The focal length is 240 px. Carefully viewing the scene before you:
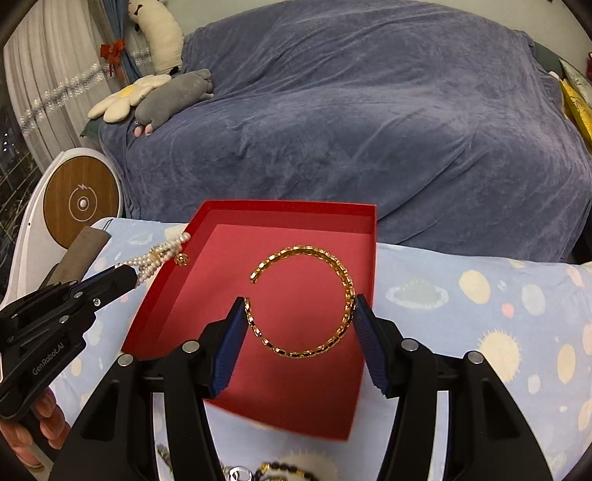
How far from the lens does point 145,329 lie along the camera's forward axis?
22.3 cm

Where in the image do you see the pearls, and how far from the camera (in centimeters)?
(160,256), 15.6 centimeters

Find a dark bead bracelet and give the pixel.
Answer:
(295, 471)

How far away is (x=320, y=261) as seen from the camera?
0.931 feet

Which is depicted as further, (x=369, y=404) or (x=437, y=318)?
(x=437, y=318)

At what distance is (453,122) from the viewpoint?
1.676 feet

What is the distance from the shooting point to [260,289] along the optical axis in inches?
10.73

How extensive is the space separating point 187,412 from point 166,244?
14.2 centimetres

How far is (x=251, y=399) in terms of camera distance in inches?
7.40

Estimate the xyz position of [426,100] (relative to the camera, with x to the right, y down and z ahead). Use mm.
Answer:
(432, -461, 591)

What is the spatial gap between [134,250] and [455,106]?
96.9cm

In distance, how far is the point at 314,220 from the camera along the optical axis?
0.996 feet

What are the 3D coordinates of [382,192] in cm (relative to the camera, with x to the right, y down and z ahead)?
(24.7, -13.8, 63.8)

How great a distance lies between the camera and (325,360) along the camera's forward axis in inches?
8.10

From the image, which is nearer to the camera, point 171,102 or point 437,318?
point 437,318

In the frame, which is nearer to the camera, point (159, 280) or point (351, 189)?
point (159, 280)

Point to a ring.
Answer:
[239, 475]

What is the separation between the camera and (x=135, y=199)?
1015 millimetres

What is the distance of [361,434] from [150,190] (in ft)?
3.786

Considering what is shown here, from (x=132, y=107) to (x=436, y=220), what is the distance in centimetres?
141.2

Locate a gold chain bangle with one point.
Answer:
[339, 271]
